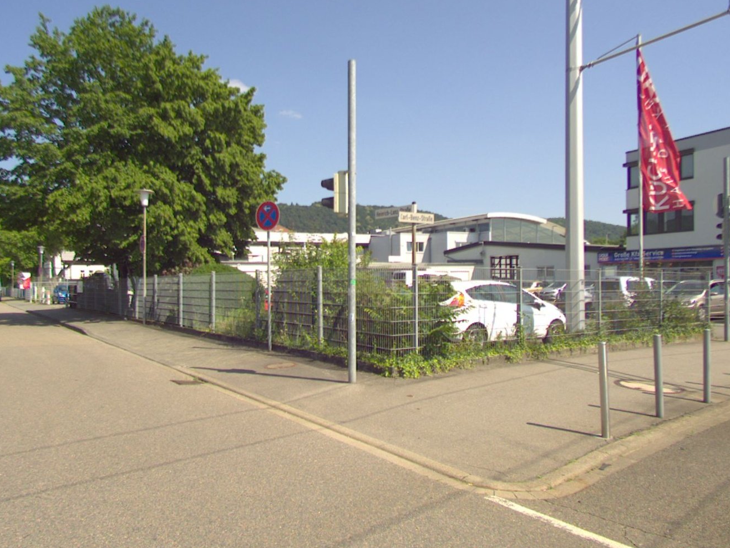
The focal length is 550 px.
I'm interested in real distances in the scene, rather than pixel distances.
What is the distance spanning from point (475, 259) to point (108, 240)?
44498 millimetres

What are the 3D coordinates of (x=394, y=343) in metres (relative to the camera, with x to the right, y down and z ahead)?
(0.50, 1.19, 9.78)

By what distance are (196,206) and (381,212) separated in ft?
41.3

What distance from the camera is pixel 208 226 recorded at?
21.5 metres

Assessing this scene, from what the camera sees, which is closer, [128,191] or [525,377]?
[525,377]

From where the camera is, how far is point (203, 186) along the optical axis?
20793mm

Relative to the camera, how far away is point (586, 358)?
34.3ft

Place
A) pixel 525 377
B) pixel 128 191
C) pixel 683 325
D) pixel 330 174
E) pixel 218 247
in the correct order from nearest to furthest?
pixel 330 174
pixel 525 377
pixel 683 325
pixel 128 191
pixel 218 247

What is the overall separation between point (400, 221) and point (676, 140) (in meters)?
10.2

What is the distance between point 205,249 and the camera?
22.8 metres

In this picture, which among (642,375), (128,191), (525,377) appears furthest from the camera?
(128,191)

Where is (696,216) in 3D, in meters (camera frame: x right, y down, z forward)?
(22.01, -3.71, 39.52)

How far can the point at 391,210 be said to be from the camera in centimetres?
927

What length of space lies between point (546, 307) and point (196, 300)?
31.4ft

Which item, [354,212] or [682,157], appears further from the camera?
[682,157]

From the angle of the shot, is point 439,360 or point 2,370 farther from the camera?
point 2,370

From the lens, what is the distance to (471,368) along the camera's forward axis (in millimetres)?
8938

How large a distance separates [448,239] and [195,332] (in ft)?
212

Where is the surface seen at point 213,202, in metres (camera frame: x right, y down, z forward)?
(-6.68, -3.03, 23.78)

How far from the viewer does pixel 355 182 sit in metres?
7.70

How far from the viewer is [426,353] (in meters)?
8.77

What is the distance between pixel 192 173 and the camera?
78.9 feet

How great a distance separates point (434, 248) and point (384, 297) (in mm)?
69976
